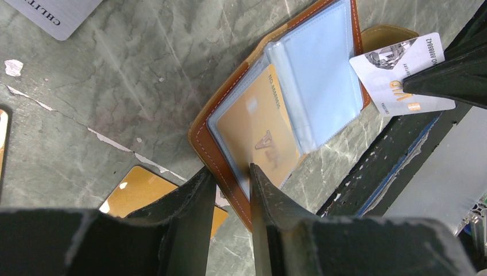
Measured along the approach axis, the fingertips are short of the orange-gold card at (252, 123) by 2 cm.
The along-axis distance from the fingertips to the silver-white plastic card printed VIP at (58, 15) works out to 2 cm.
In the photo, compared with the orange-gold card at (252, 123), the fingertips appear lower.
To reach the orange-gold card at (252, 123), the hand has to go right.
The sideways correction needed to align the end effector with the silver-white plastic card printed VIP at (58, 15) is 7 cm to the left.
